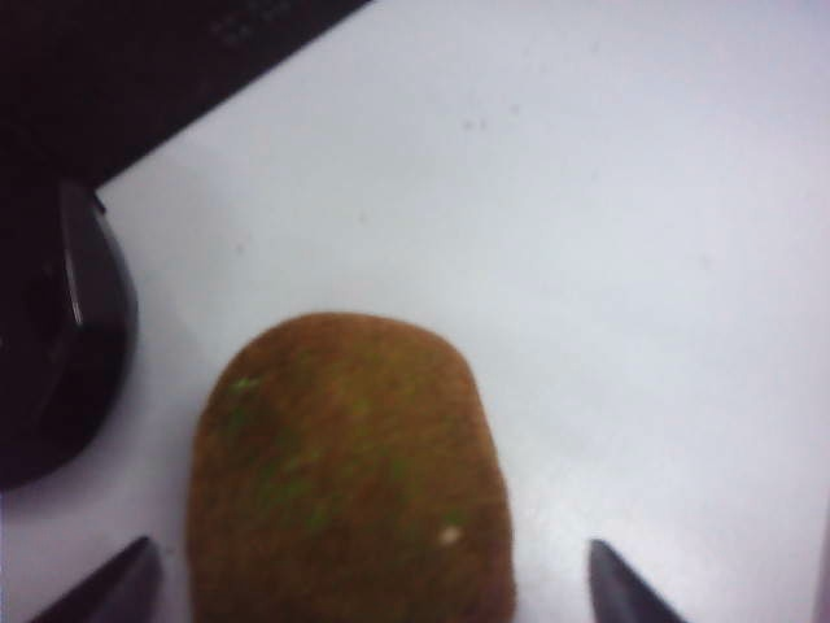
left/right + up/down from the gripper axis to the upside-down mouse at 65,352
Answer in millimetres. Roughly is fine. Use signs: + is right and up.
(-56, 21)
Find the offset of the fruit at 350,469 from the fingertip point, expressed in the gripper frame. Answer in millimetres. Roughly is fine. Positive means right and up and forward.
(-2, 16, 1)
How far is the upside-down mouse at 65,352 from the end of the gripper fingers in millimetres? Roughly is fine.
65
